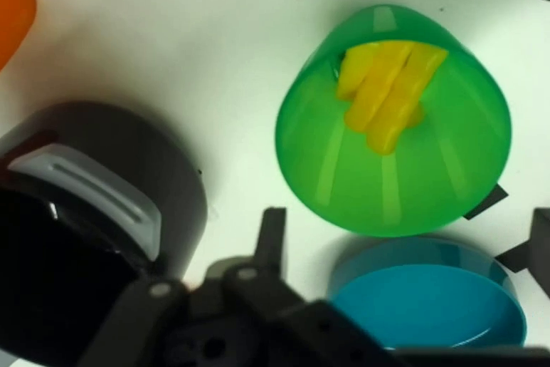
Query: Is the 2 in finger gap wide enough to fit the green cup at 398,194?
Result: no
Query: Would the green cup at 398,194 have to shift to the right or to the left to be centred horizontally in the shot?
Result: left
